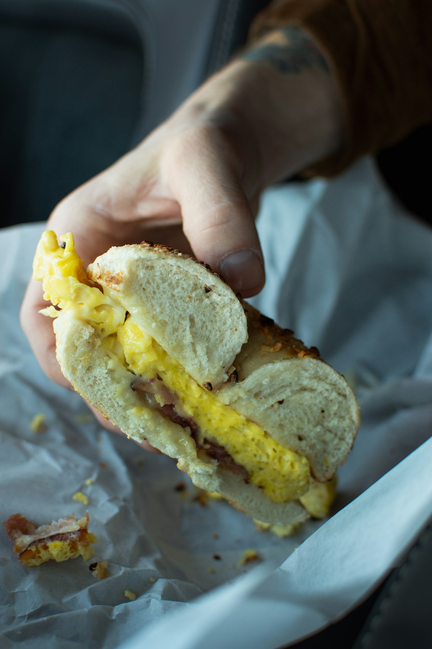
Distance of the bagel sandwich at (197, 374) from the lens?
Looks like 10.2 in.
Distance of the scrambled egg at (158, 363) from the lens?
Looks like 10.1 in.
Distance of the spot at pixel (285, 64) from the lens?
Looks like 14.9 in.
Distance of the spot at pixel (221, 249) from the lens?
Looks like 10.5 in.
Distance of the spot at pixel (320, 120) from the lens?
Looks like 14.9 in.
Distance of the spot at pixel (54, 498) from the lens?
Looks like 11.2 in.
